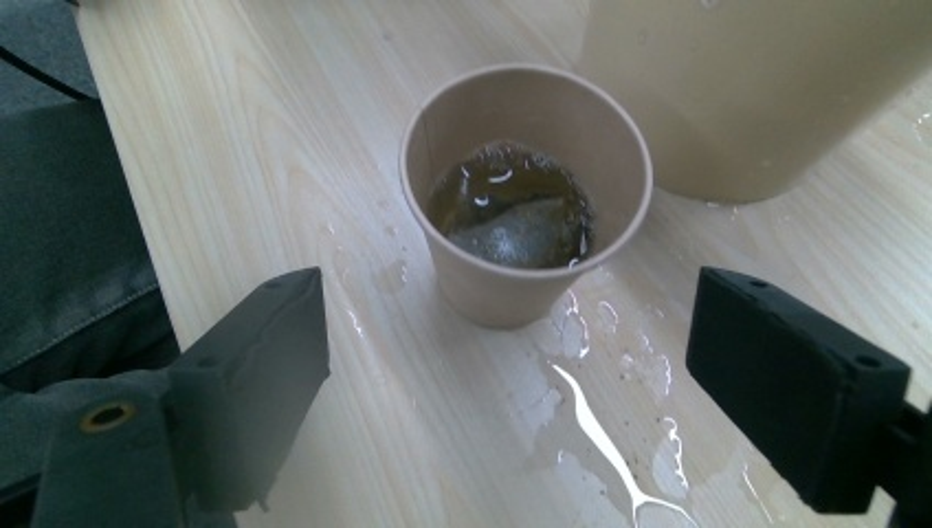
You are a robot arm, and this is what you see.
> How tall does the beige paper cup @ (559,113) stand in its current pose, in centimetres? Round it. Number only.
8
